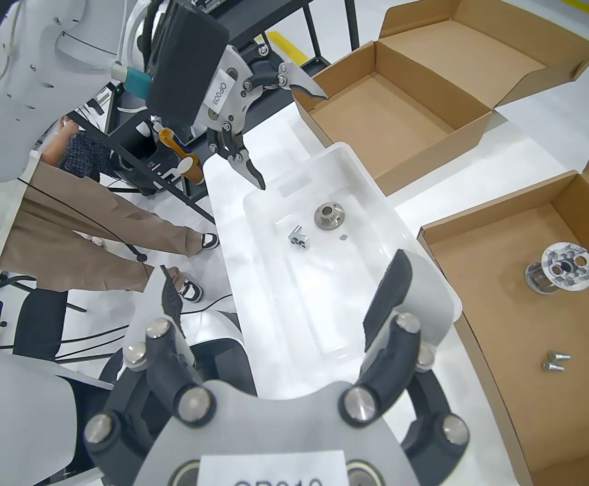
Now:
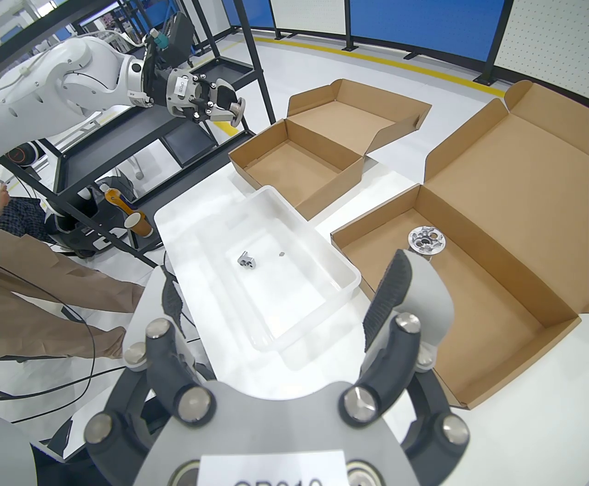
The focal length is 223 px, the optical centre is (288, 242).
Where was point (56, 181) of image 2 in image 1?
[108, 120]
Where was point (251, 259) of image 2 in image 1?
[305, 239]
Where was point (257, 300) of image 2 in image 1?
[306, 290]
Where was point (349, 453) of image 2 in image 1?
on the gripper
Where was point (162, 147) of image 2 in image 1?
hidden
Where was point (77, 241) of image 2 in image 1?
[139, 179]
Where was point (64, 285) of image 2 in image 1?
[123, 224]
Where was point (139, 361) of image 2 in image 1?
on the gripper
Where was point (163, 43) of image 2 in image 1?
out of view
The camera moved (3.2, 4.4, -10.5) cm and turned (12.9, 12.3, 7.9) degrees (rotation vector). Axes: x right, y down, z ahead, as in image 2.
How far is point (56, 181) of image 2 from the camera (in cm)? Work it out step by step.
Match in image 1: (108, 120)
Lens distortion: too large to triangulate
Depth ~ 63.6 cm
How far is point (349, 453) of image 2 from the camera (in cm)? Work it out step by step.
Match in image 1: it moves with the camera, so can't triangulate
Depth ~ 4.9 cm
